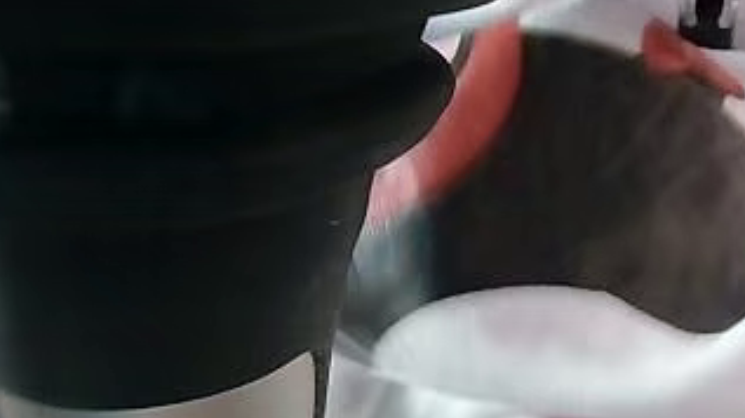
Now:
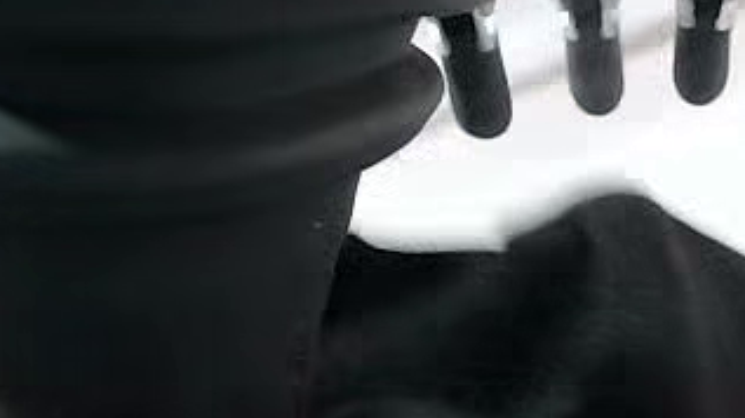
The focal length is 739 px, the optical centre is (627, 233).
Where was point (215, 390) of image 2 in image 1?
on the gripper
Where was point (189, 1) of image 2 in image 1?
on the gripper
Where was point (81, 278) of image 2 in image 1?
on the gripper
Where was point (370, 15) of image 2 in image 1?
on the gripper
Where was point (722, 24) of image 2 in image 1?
on the gripper
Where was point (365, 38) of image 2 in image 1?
on the gripper
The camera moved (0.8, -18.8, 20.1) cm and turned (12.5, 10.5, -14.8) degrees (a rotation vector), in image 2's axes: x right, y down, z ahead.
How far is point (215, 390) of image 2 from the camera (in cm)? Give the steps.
In image 1: it moves with the camera, so can't triangulate
Estimated depth ~ 6.8 cm
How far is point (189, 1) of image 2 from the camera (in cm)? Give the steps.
In image 1: it moves with the camera, so can't triangulate
Estimated depth ~ 5.0 cm
